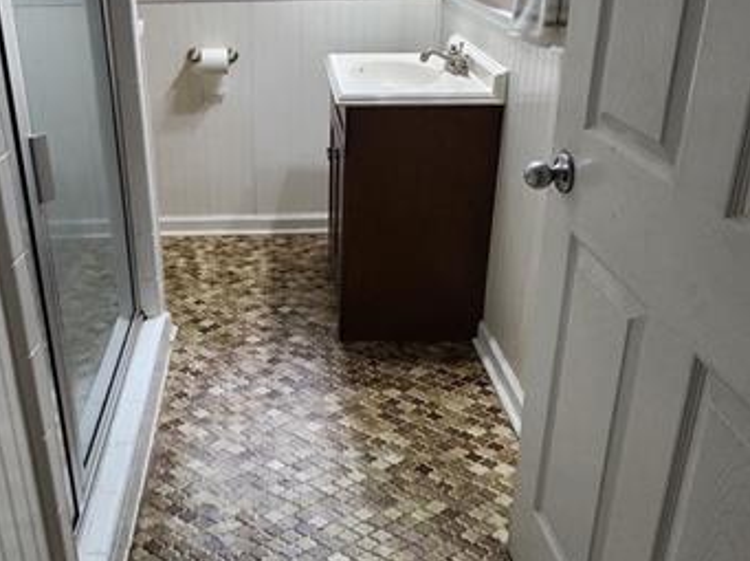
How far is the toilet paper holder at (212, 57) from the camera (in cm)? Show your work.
Endpoints: (186, 59), (238, 59)
Real size: about 21.6 cm
Size in the image = 238 - 186 = 52 px
Focal length: about 710 px
Depth = focal length * real size / size in the image = 710 * 21.6 / 52 = 294.9 cm
